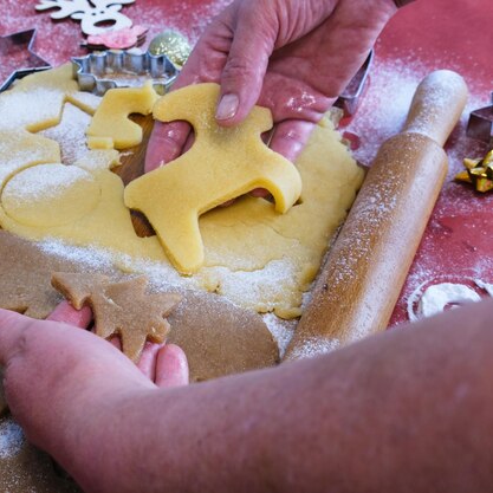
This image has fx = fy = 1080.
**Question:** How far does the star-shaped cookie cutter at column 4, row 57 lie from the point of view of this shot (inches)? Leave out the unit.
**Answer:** 37.1

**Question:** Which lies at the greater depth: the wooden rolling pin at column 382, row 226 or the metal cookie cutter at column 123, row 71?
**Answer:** metal cookie cutter

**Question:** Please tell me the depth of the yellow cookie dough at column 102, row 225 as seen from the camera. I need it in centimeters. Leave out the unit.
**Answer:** 74.6

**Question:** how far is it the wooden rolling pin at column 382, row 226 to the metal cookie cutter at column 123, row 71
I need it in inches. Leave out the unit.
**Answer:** 11.1

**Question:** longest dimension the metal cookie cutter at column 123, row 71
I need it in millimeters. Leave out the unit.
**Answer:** 84

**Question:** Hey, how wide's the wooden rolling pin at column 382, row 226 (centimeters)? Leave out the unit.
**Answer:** 4.9

